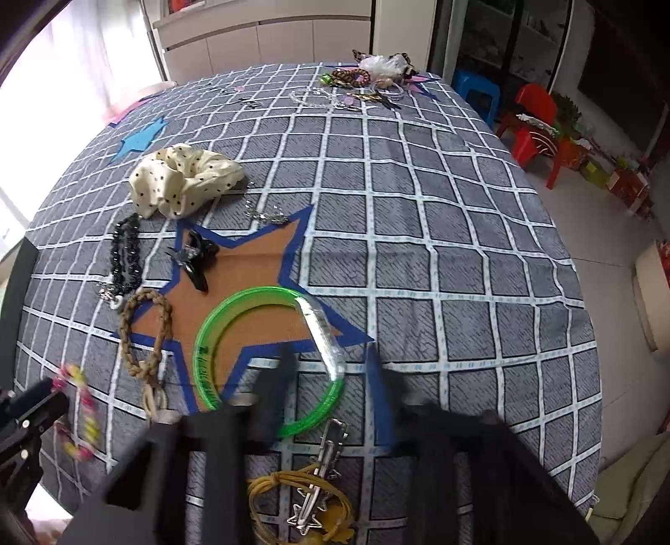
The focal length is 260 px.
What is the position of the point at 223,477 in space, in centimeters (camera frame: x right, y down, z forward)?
(-2.5, 4.7, 4.6)

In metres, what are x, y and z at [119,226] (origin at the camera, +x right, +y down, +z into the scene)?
(-0.187, -0.054, 0.170)

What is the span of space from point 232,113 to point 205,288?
10.34 inches

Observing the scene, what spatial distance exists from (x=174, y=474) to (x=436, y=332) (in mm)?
137

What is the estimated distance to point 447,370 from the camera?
122 millimetres

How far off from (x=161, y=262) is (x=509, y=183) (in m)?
0.324

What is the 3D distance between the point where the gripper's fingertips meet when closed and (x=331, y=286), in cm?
4.1

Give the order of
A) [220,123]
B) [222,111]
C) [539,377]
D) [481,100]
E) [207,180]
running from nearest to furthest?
[539,377], [207,180], [220,123], [222,111], [481,100]

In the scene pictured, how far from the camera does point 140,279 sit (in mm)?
149

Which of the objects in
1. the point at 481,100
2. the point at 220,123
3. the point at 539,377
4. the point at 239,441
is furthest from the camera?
the point at 481,100

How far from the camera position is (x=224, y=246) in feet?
0.531

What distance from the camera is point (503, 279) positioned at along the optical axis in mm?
148

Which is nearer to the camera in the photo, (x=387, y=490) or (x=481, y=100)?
(x=387, y=490)

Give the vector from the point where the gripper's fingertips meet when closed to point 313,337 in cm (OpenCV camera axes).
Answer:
(-0.8, -1.1, 0.0)

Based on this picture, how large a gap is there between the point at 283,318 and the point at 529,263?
0.184 metres

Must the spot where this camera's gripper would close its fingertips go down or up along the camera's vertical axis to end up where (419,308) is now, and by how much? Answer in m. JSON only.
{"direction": "up", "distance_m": 0.024}

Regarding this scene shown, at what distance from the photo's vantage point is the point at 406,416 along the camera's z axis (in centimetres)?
7.2

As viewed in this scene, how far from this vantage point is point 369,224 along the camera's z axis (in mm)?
170

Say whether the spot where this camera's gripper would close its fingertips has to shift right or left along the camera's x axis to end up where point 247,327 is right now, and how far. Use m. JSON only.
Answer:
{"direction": "left", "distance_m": 0.045}

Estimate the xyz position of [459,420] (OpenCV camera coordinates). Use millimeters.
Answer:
(42, 43, 66)

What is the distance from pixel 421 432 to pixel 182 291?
0.151 m

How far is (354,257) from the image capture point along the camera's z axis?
0.514 feet

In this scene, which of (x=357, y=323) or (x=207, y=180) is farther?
(x=207, y=180)

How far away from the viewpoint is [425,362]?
0.411ft

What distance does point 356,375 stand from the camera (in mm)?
123

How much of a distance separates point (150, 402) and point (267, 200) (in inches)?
6.25
